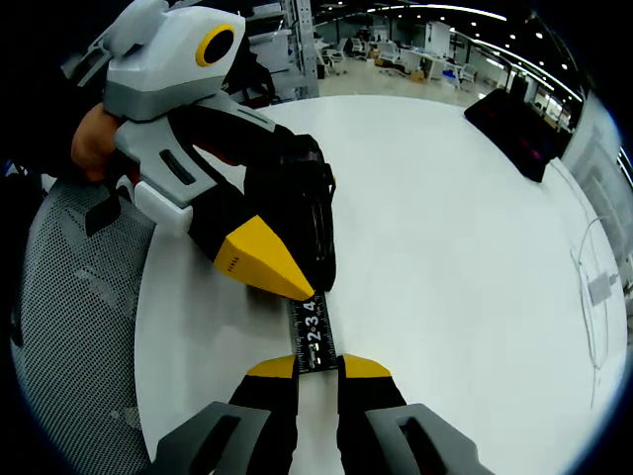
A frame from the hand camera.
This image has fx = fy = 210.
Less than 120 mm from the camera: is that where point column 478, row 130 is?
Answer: Nope.
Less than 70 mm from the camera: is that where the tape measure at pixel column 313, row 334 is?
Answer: Nope.
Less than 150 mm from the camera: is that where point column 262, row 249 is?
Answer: Yep.
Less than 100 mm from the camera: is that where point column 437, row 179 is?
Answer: Nope.
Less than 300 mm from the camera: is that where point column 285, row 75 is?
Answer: Nope.
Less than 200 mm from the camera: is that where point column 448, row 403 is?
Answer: Yep.
